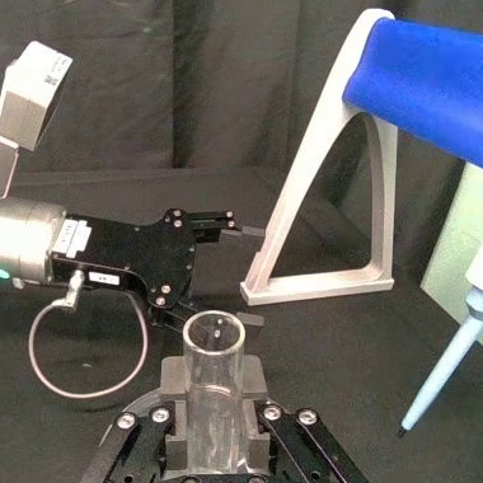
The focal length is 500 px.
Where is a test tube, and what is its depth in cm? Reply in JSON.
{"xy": [212, 332], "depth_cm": 14.2}
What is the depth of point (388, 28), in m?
0.381
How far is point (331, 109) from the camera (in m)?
0.422
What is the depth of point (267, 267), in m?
0.486
